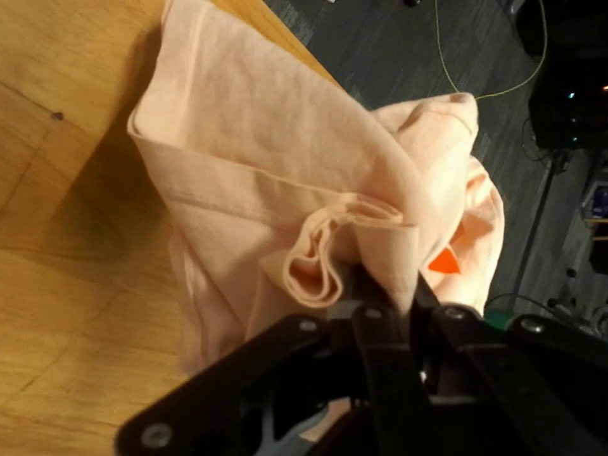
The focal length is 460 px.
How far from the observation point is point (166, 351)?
1.024 feet

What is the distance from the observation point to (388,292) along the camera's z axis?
0.14m

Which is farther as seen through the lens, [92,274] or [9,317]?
[92,274]

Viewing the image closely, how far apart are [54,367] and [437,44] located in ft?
6.83

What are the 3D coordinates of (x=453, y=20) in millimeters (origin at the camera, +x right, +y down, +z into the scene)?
(659, -919, 2063)

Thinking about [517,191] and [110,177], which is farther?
[517,191]

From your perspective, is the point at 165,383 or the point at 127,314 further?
the point at 165,383

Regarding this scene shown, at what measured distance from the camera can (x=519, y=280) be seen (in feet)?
9.85

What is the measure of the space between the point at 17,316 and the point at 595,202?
4.35m

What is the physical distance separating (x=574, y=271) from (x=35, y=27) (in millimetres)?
4203

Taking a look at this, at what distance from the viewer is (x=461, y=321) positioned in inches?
4.88

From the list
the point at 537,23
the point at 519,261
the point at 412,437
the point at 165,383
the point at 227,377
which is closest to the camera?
the point at 412,437

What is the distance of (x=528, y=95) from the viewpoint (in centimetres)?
268.9

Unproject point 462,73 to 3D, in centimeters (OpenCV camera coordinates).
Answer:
(74.0, -72.6, 218.2)

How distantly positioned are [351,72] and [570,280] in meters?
2.96

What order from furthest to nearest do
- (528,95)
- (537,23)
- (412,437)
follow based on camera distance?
(528,95), (537,23), (412,437)

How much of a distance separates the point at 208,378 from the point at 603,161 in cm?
434.9

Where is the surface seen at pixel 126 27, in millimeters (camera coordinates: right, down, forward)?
(-101, -114, 265)

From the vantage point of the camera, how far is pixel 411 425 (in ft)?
0.26

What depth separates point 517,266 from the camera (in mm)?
2938

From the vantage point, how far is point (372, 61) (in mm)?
1747

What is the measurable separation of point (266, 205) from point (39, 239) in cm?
15.2

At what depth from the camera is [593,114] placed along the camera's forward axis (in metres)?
2.58
